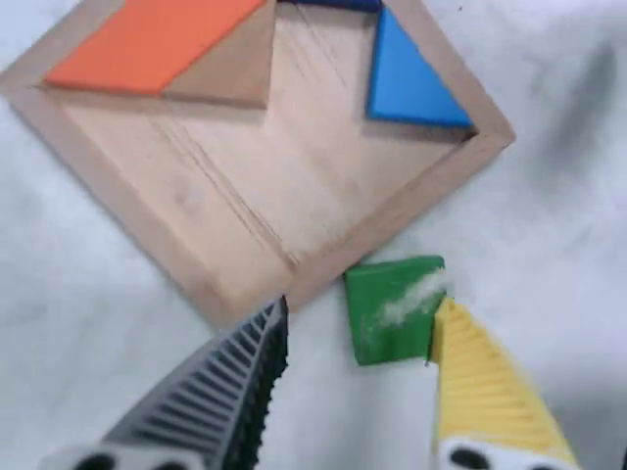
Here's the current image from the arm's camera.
proximity winner point 248,124 vs point 143,428 - point 143,428
